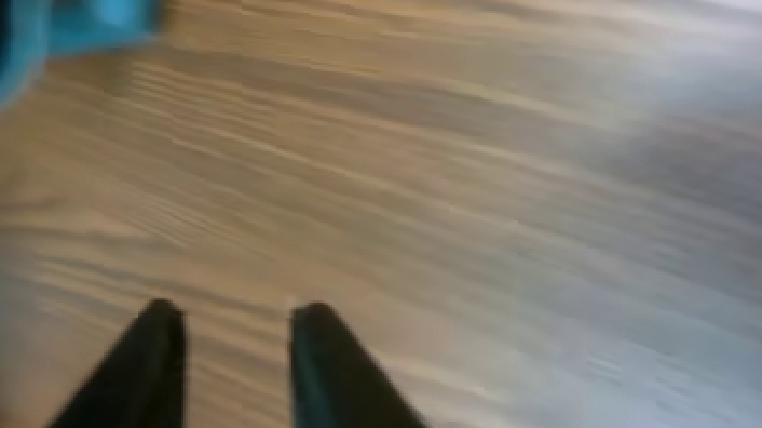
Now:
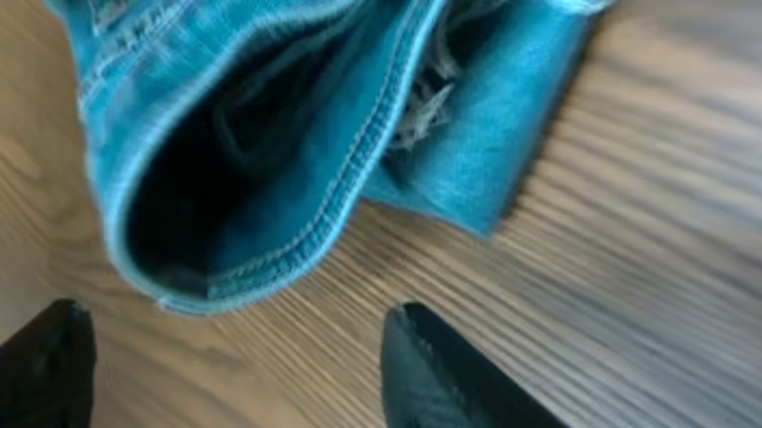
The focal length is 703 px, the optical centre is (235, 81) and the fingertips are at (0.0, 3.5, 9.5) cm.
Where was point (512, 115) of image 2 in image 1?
out of view
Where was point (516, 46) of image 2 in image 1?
out of view
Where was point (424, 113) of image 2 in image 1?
out of view
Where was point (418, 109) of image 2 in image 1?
out of view
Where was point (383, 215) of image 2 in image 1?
[103, 55]
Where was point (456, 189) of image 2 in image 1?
[120, 10]
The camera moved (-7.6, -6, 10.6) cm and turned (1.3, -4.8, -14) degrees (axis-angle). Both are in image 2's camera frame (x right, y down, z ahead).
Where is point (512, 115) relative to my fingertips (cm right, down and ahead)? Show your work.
Match in image 1: out of view, so can't triangulate
Estimated depth: about 17.8 cm
Right of the camera = (x - centre x) * depth / focal length = (512 - 235) * 17.8 / 703 = 7.0 cm
Down from the camera = (y - centre y) * depth / focal length = (115 - 81) * 17.8 / 703 = 0.9 cm
Offset = (right, down, depth) - fingertips = (7.0, 0.9, 17.8) - (0.0, 3.5, 9.5) = (7.0, -2.6, 8.3) cm
If I closed now, would that point be between the fingertips? no
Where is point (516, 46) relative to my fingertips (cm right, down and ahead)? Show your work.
Match in image 1: out of view, so can't triangulate
Estimated depth: about 17.5 cm
Right of the camera = (x - centre x) * depth / focal length = (516 - 235) * 17.5 / 703 = 7.0 cm
Down from the camera = (y - centre y) * depth / focal length = (46 - 81) * 17.5 / 703 = -0.9 cm
Offset = (right, down, depth) - fingertips = (7.0, -0.9, 17.5) - (0.0, 3.5, 9.5) = (7.0, -4.4, 8.0) cm
If I closed now, would that point be between the fingertips? no
